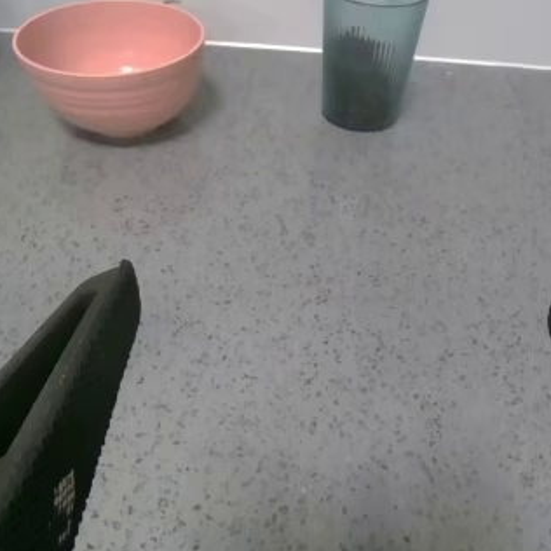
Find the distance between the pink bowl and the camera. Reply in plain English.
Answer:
The camera sees the pink bowl at a depth of 514 millimeters.
